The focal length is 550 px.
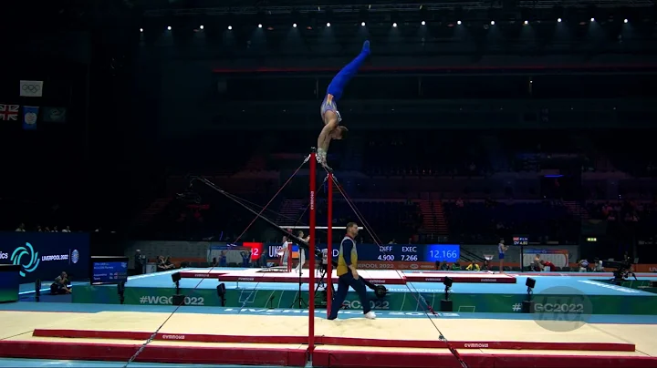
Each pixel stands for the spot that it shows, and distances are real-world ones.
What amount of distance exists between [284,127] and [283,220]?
20.2ft

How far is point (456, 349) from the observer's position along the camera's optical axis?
618 centimetres

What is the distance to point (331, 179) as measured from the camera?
25.0ft

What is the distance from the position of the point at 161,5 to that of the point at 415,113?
47.1 ft

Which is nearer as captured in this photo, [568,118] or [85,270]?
[85,270]

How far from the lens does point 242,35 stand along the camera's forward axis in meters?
25.0

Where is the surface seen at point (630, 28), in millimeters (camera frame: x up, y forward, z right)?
(6829, 24312, 13278)

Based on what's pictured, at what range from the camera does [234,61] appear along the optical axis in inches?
1127

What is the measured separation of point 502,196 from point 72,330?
26.6 metres

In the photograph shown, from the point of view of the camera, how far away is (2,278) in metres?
10.9

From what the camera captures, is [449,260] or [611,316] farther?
[449,260]

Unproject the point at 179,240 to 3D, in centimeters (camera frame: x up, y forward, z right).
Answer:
(-253, 2497, -673)

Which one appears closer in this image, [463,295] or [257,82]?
[463,295]

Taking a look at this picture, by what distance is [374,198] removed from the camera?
30.3 metres

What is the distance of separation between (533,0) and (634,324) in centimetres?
1638

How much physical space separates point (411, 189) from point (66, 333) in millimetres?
25507

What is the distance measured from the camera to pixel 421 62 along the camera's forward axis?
2744cm

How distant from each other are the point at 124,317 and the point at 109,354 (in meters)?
1.79

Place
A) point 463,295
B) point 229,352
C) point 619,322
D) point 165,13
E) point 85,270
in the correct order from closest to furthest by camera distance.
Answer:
point 229,352
point 619,322
point 463,295
point 85,270
point 165,13

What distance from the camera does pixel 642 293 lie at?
11.6 metres

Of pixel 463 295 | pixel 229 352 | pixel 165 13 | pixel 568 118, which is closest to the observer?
pixel 229 352

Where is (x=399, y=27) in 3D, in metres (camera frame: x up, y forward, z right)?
(7.04, 24.91, 3.18)

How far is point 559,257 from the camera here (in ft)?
75.6
